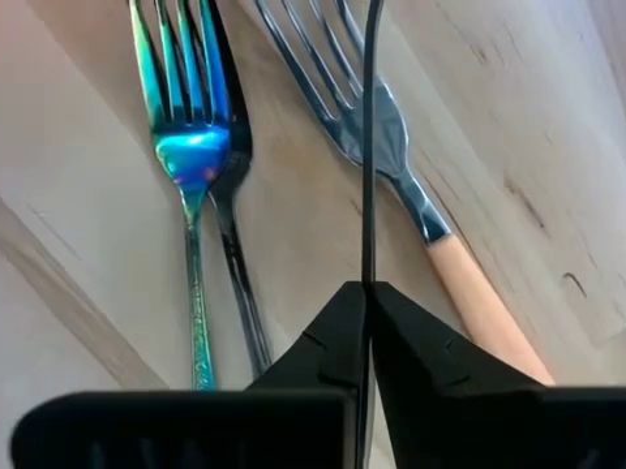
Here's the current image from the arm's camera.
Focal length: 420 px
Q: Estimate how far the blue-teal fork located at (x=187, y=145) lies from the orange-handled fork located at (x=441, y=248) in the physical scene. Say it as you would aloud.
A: nine centimetres
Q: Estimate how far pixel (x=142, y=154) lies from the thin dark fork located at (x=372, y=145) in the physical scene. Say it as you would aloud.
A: seven centimetres
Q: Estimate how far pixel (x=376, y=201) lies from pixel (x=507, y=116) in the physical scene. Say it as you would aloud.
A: five centimetres
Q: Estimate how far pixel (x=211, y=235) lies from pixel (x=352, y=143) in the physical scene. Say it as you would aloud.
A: six centimetres
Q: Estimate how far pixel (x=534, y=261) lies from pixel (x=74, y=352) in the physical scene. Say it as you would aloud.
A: sixteen centimetres
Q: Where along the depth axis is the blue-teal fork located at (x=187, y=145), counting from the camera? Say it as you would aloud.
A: thirteen centimetres
